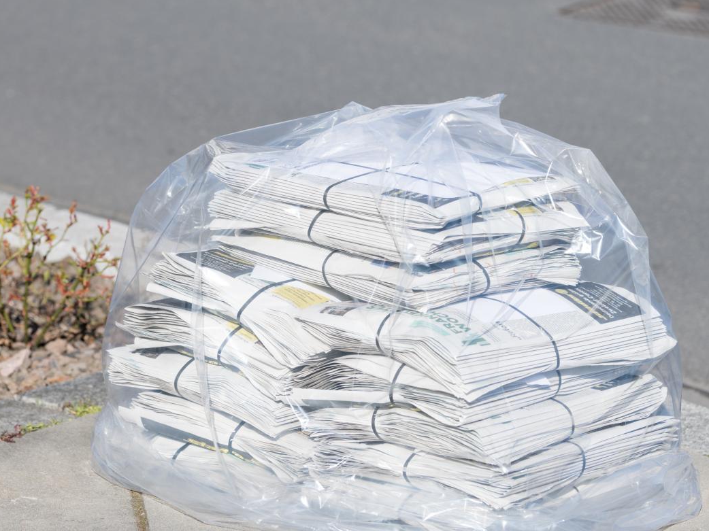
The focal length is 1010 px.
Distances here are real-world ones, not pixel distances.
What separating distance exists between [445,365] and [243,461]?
0.62 meters

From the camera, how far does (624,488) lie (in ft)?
8.51

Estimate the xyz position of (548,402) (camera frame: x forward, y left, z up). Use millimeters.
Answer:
(2475, -472, -334)

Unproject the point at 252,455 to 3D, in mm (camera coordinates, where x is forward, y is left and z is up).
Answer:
(2555, 258, -481)

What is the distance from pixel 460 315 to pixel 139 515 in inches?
37.4

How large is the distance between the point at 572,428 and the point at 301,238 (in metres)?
0.81

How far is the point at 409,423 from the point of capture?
2.44 metres

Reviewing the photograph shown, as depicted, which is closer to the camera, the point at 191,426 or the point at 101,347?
the point at 191,426

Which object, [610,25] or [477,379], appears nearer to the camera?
[477,379]

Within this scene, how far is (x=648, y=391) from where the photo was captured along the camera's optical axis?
2645 millimetres

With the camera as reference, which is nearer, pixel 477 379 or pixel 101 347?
pixel 477 379

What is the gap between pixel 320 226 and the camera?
98.6 inches

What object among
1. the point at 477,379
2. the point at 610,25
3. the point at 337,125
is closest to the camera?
the point at 477,379

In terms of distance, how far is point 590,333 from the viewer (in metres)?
2.48

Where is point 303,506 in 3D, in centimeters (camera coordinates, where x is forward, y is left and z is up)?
(249, 12, -59)

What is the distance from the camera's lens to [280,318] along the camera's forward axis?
2.48 m

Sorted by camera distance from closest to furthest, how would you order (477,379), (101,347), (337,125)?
(477,379) → (337,125) → (101,347)

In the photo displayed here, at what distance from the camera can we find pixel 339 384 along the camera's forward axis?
2.49 metres

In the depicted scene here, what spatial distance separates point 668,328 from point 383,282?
2.68 feet

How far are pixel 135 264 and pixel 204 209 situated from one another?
285 millimetres

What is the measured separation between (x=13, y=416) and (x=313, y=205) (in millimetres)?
1176

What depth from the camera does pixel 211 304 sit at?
2.56 metres

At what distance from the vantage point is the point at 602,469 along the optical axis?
2574 millimetres
